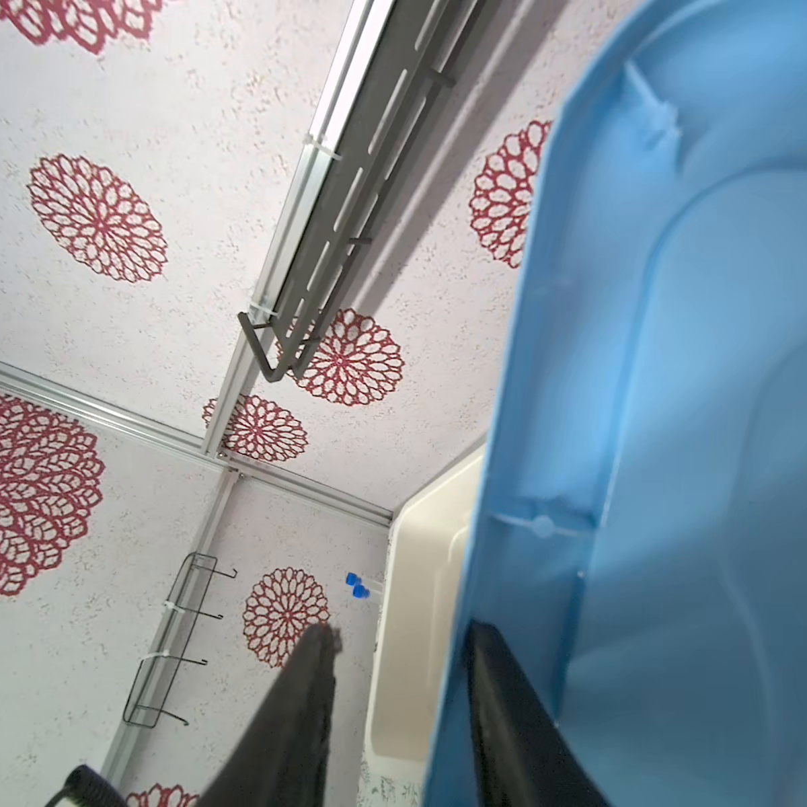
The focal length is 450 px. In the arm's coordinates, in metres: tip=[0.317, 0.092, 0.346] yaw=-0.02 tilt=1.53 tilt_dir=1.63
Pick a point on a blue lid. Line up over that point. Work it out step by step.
Blue lid: at (684, 300)
Going straight down, the gripper lands at: (565, 702)
Offset right in the picture ≈ 0.081 m
Offset up in the picture ≈ 0.026 m
Picture right, in the arm's axes = (cos(yaw), sin(yaw)) = (cos(-0.02), sin(-0.02)) = (1.000, -0.020)
Picture up, in the arm's axes = (-sin(yaw), cos(yaw)) = (0.020, 1.000)
Move = offset right × picture right + offset up × picture up = 0.081 × (1.000, -0.020) + 0.026 × (0.020, 1.000) = (0.082, 0.024) m
New position = tip + move = (0.317, 0.092) + (0.082, 0.024) = (0.399, 0.116) m
Distance to move = √(0.082² + 0.024²) = 0.085 m
Lined up before the move (within 0.02 m)? 0.085 ≥ 0.02, so no
